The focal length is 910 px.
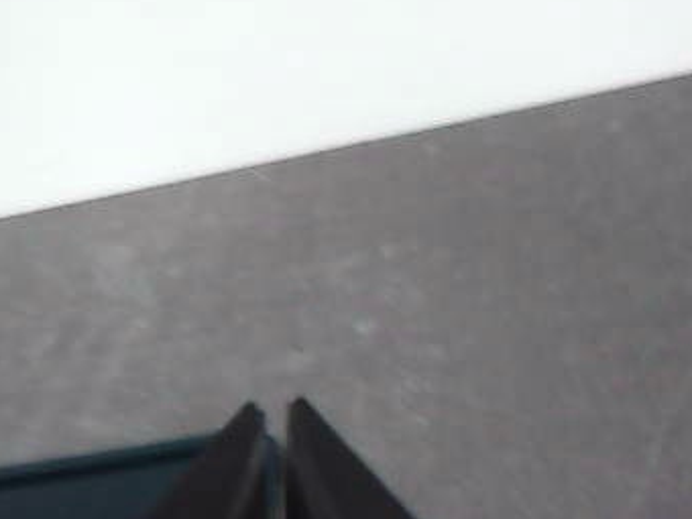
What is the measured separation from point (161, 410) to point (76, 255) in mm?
241

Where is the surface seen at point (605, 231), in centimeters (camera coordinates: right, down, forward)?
(15.4, -1.8, 56.4)

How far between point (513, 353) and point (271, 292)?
171mm

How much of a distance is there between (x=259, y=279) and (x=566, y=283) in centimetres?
19.5

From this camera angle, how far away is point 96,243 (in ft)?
2.33

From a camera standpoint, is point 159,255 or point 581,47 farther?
point 581,47

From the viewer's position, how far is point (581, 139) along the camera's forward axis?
680mm

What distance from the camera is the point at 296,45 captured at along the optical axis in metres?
0.72

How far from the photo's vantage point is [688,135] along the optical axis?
646 mm

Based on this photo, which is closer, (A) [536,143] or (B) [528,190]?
(B) [528,190]

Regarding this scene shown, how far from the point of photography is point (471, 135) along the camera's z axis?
726mm

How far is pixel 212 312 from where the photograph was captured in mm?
582

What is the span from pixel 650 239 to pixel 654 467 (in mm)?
185

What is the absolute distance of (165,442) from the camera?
0.47 meters

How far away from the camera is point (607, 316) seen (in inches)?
19.34

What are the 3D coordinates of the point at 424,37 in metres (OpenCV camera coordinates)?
(0.061, -0.175, 0.720)

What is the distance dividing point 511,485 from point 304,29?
16.94 inches

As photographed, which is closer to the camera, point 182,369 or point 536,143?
point 182,369

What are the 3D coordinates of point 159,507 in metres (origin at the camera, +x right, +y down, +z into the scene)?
(-0.019, 0.025, 0.092)

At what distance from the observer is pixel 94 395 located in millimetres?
528

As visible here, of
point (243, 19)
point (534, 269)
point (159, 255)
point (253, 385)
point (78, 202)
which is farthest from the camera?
point (78, 202)

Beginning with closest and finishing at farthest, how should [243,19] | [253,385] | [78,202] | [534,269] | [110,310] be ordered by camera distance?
1. [253,385]
2. [534,269]
3. [110,310]
4. [243,19]
5. [78,202]

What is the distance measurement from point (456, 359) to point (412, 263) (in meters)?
0.11
